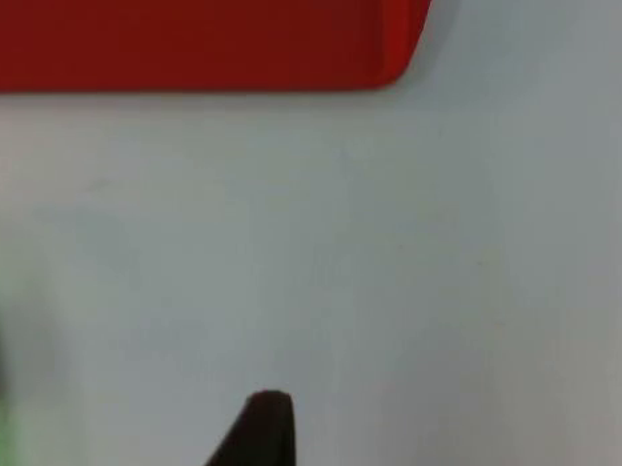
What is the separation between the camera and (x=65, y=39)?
20.32 inches

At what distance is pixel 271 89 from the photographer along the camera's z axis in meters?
0.492

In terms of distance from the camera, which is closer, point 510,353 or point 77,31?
point 510,353

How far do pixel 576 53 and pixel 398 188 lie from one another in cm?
14.6

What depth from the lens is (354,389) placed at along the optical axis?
42.1 centimetres

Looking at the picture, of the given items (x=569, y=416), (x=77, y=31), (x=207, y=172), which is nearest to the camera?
(x=569, y=416)

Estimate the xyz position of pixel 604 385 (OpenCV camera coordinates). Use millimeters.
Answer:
(150, 78, 417)

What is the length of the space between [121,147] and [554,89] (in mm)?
263

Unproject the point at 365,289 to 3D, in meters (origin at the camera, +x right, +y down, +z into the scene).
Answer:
(0.030, 0.031, 0.443)

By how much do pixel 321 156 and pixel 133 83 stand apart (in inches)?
4.87

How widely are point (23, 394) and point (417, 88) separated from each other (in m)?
0.283

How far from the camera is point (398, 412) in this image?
41.5cm

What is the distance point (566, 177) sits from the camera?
0.467 meters

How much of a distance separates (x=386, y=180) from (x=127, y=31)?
0.634ft

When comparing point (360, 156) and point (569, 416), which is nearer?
point (569, 416)

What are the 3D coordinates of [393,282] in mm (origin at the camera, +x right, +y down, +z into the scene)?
(45, 27, 444)

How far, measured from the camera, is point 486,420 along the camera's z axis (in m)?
0.412

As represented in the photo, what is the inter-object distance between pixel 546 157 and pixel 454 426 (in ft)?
0.552

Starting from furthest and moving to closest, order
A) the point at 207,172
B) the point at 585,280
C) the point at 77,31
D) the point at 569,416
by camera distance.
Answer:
the point at 77,31 > the point at 207,172 > the point at 585,280 > the point at 569,416

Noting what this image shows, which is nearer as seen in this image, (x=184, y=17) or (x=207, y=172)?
(x=207, y=172)

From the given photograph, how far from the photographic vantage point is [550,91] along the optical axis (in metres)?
0.491

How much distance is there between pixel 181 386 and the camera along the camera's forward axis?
0.425 meters

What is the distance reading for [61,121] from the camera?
49.4cm
